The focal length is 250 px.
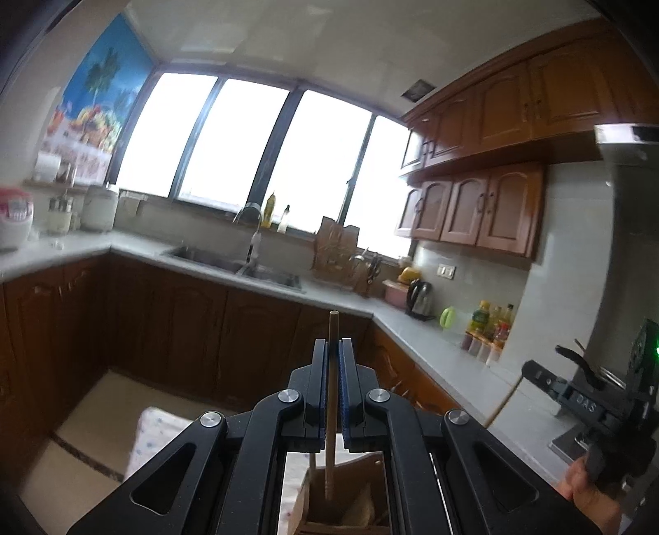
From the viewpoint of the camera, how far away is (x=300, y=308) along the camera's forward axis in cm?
105.7

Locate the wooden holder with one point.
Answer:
(330, 508)

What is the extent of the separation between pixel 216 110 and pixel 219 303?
1.342 meters

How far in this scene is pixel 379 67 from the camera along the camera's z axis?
1.253 metres

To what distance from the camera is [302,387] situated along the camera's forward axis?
0.275 ft

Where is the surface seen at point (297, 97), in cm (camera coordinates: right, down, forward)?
(-19.4, -116.0, 152.4)

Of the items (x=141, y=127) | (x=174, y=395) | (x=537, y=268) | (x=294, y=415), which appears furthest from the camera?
(x=141, y=127)

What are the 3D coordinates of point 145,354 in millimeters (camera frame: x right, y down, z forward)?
(-839, 411, 960)

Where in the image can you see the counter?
(433, 350)

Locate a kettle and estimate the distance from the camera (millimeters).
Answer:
(420, 298), 1362 millimeters

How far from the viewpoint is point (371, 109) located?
5.326 ft

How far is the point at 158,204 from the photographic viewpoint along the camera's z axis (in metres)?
1.358

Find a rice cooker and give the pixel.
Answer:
[15,224]

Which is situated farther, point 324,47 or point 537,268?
point 324,47

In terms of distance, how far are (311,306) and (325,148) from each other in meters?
1.110

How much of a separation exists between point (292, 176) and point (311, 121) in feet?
1.378

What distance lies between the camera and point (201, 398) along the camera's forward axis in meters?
1.045

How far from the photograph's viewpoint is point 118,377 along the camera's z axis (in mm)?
923

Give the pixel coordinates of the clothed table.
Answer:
(157, 432)

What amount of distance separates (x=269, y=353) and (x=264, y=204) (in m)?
0.935

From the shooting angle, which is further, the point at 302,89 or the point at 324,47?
the point at 302,89

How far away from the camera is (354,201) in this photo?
171.9 cm

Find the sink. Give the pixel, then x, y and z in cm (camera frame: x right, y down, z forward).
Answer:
(237, 265), at (-47.7, -0.9, 135.7)
